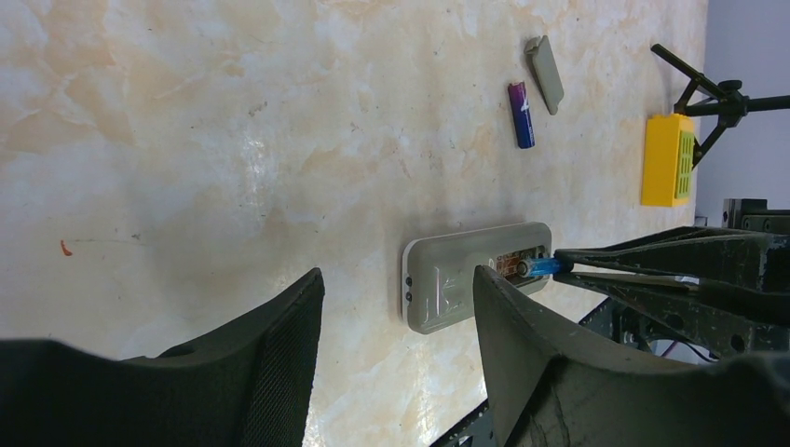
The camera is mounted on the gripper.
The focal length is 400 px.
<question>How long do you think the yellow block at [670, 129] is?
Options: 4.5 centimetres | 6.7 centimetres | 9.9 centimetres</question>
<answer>9.9 centimetres</answer>
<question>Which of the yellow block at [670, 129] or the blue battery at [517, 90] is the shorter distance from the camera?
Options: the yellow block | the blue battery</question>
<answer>the blue battery</answer>
